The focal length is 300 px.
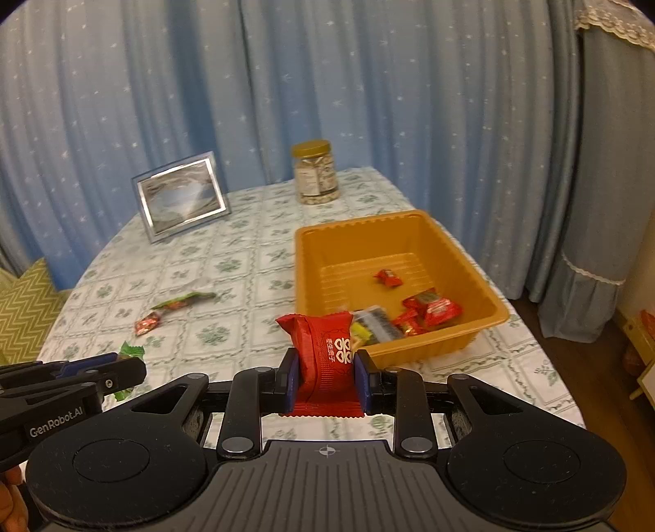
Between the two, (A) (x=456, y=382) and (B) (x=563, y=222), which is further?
(B) (x=563, y=222)

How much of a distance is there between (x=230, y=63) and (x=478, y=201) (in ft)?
3.47

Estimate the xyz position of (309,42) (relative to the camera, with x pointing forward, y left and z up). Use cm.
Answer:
(70.7, 4.8, 71.8)

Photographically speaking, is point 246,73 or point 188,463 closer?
point 188,463

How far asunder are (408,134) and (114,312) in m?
1.00

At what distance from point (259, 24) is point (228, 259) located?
69.9 cm

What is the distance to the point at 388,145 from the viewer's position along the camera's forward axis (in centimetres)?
97.0

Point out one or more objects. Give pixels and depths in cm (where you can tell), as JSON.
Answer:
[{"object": "red snack packet", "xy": [326, 348], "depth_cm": 13.8}, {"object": "orange tray", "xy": [487, 305], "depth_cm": 29.8}, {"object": "green zigzag cushion", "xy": [21, 315]}]

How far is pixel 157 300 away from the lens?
49.1 centimetres

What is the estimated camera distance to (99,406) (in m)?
0.11

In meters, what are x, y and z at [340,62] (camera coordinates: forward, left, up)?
(0.731, -0.043, 0.647)

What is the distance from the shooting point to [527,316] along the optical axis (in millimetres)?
1298

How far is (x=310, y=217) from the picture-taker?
25.96 inches

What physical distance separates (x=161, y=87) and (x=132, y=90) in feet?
0.35

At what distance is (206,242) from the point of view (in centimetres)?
63.6

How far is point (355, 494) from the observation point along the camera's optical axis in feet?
0.15

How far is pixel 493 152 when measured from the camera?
1.02 m

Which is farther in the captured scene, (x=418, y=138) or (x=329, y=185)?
(x=418, y=138)
